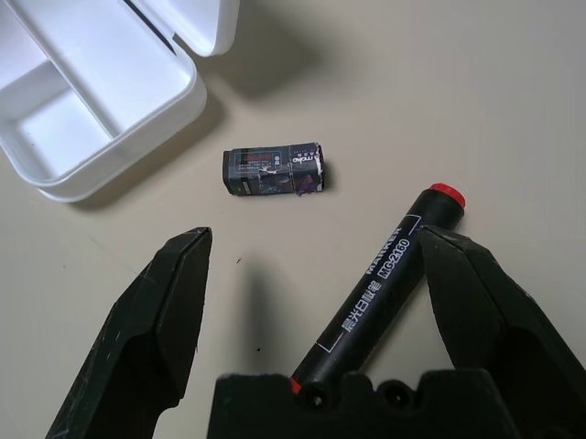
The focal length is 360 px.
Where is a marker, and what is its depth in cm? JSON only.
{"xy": [341, 351], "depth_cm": 12.3}
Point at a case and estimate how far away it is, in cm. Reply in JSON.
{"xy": [98, 82], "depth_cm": 18.0}
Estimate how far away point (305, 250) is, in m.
0.148
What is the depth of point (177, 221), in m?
0.155
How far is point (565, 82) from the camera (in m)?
0.171
